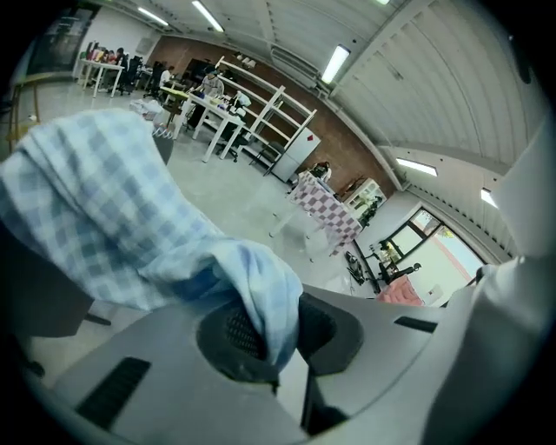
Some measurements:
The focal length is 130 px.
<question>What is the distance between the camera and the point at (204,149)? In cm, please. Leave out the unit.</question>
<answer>208.6</answer>
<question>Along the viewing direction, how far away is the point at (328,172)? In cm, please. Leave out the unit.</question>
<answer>304.3</answer>
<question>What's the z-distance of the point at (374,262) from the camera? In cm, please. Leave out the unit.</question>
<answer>373.4</answer>
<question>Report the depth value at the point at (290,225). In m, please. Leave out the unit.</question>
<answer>2.143</answer>
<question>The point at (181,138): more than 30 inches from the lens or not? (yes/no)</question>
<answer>yes</answer>
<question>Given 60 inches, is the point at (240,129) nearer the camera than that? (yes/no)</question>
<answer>no</answer>
